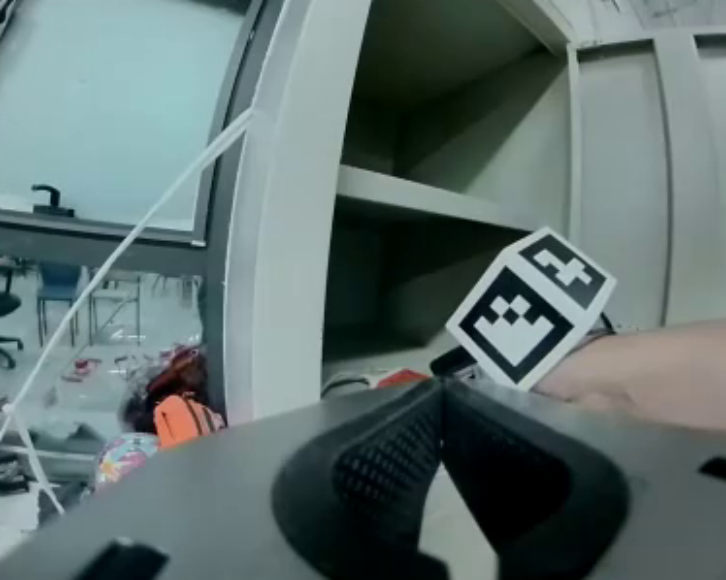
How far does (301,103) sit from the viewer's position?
115 millimetres

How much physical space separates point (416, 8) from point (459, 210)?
237mm

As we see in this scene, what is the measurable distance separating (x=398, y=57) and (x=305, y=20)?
320 mm

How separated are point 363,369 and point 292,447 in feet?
1.08

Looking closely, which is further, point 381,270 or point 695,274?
point 381,270

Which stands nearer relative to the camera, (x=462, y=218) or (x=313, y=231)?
(x=313, y=231)

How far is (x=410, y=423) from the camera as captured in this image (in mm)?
92

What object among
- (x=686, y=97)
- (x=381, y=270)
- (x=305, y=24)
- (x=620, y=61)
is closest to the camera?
(x=305, y=24)

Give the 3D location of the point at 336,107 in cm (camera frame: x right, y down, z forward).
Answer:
(-1.6, -8.3, 12.1)

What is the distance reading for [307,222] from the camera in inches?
4.99

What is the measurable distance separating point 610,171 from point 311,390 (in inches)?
12.57

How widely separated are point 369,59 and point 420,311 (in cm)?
42.0

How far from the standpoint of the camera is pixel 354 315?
24.13 inches

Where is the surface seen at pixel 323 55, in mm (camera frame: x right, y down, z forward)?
(-24, -107, 113)

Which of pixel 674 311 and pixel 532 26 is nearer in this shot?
pixel 674 311

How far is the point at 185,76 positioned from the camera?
66.2cm

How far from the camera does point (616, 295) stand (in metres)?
0.22

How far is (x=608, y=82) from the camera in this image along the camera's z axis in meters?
0.19

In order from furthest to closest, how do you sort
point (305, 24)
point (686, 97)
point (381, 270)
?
point (381, 270) → point (686, 97) → point (305, 24)

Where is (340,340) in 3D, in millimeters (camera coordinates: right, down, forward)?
(-38, 85, 510)

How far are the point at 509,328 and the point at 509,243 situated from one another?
8.69 inches

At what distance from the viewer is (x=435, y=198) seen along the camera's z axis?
0.22 metres

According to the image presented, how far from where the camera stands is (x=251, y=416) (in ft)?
0.45
